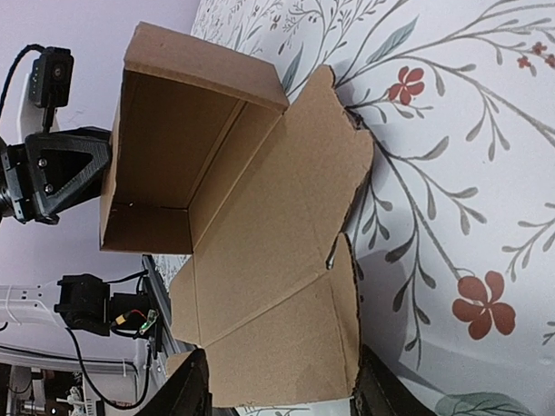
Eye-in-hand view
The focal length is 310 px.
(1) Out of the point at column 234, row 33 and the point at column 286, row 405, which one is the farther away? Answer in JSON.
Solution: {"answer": "point at column 234, row 33"}
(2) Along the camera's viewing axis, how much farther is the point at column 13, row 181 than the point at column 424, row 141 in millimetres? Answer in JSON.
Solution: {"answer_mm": 96}
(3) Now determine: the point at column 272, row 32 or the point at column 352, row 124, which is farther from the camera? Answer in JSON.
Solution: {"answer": "point at column 272, row 32"}
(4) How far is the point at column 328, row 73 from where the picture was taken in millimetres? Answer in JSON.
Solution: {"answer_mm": 124}
